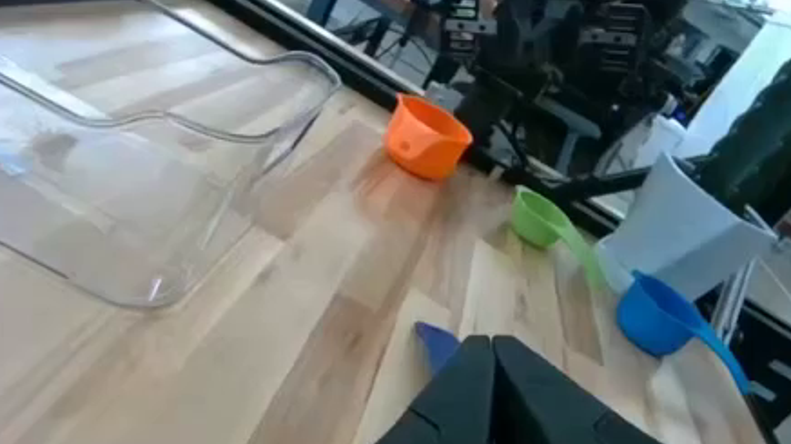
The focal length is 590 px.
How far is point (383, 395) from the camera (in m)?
0.322
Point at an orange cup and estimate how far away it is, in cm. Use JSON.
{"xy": [429, 138], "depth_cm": 56.3}
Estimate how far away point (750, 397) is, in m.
0.604
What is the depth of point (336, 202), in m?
0.468
